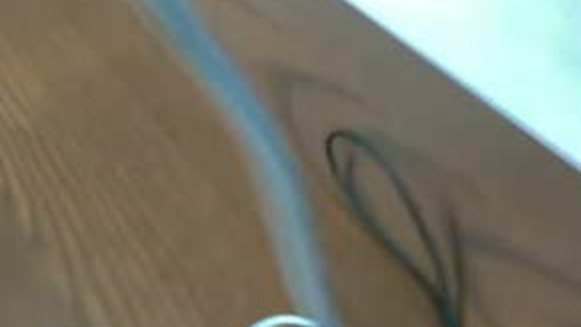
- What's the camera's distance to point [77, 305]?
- about 46.3 cm
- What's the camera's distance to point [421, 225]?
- about 49.1 cm
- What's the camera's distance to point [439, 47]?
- about 56.0 cm
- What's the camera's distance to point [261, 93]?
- about 56.9 cm
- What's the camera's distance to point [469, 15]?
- about 51.2 cm
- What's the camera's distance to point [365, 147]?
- about 53.2 cm
